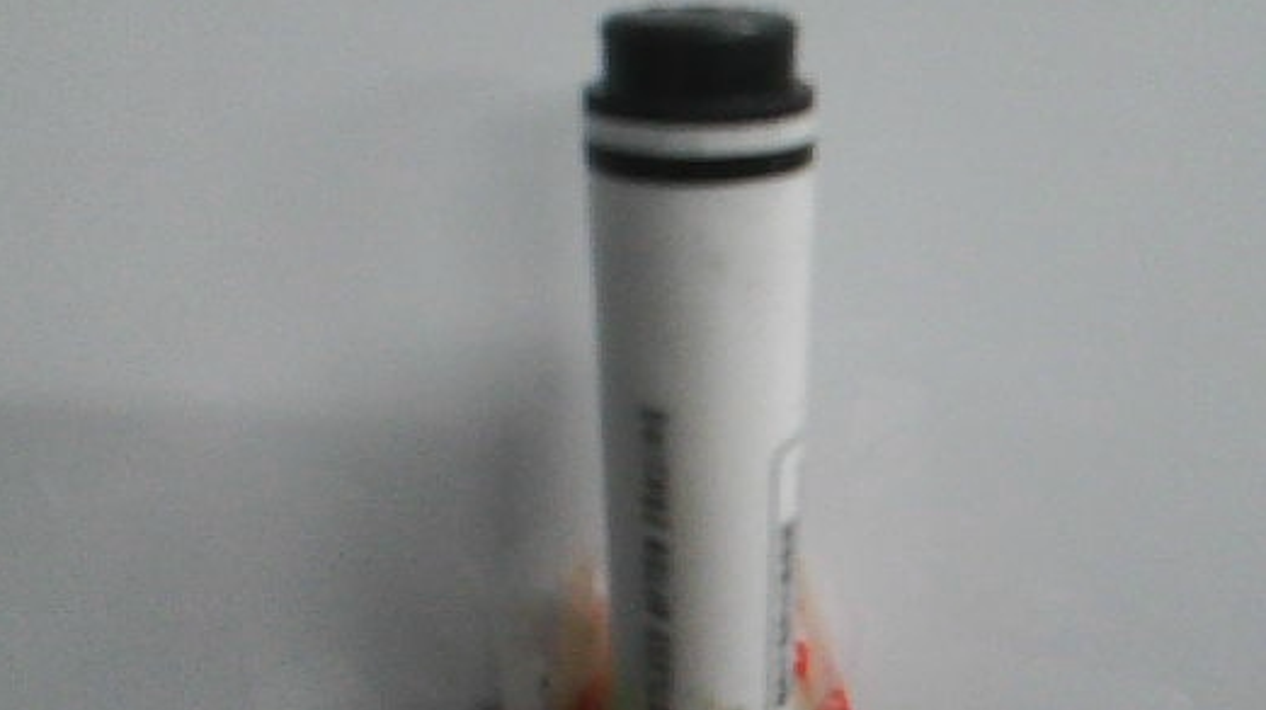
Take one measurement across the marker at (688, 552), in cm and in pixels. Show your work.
Real size ≈ 1.4 cm
Opposite edges: (609, 552), (794, 552)
Size in pixels = 794 - 609 = 185 px
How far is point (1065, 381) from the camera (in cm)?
12.2
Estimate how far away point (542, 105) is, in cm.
10.2
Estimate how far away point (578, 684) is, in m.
0.122
